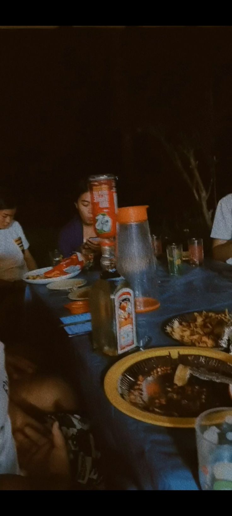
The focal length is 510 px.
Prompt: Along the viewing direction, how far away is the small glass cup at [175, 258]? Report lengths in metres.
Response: 1.793 metres

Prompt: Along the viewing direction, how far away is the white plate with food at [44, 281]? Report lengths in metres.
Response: 1.865 metres

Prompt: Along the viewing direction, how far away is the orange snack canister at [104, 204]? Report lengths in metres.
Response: 1.371 metres

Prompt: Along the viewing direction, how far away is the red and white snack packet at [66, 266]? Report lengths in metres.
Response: 1.954 metres

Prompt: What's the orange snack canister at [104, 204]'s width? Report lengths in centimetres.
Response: 6.9 centimetres

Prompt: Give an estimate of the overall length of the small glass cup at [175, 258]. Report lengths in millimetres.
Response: 114 millimetres

